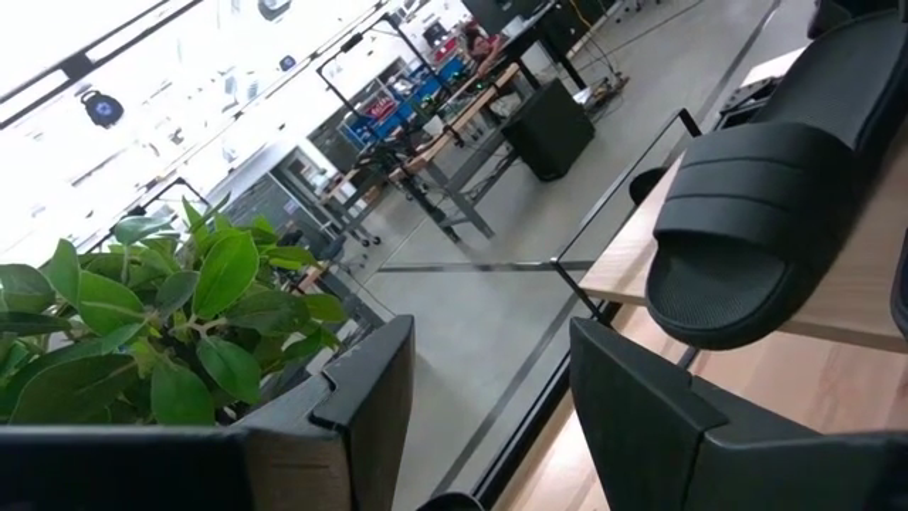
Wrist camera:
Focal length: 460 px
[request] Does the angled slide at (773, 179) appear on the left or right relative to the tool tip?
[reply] right
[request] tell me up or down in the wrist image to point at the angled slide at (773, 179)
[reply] up
